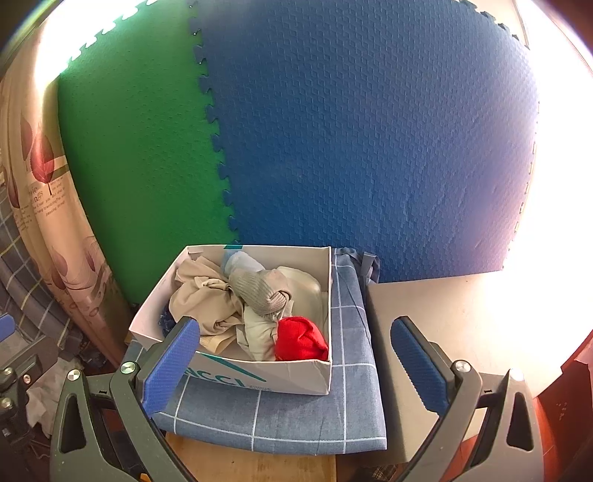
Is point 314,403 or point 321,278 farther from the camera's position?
point 321,278

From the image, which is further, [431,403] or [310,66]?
[310,66]

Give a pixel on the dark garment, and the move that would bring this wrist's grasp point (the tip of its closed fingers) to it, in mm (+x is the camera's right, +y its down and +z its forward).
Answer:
(166, 318), offset (-214, 74, 196)

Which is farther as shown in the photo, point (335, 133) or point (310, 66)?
point (335, 133)

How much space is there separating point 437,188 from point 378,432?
0.567 metres

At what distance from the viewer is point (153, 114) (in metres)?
0.395

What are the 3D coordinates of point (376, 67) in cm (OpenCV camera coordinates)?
(16.9, -38.3, 33.7)

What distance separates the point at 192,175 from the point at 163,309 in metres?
0.341

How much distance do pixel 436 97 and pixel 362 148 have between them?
0.235 meters

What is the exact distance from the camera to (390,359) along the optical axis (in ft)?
1.153

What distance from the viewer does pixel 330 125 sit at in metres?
0.438

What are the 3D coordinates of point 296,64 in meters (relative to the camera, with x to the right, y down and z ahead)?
(0.003, -0.373, 0.343)

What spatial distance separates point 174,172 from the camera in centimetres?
50.6

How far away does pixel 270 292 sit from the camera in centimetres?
27.5

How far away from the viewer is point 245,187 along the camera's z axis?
1.755 ft

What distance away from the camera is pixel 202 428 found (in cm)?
24.0

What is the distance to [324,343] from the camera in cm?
24.3

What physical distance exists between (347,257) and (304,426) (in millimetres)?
398
